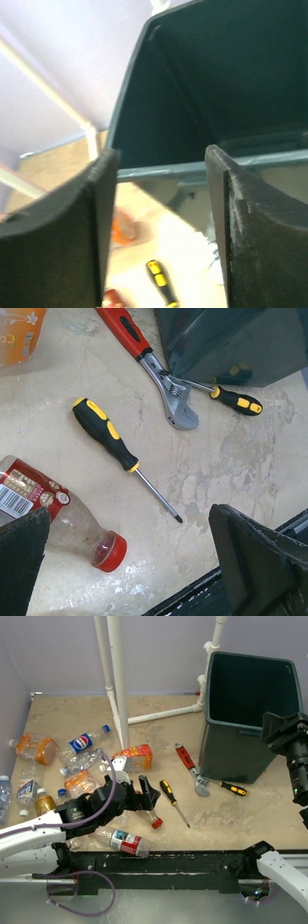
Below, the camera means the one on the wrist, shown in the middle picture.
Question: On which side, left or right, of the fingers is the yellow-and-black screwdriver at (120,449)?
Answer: Left.

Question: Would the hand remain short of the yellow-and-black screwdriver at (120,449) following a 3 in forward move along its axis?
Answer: Yes.

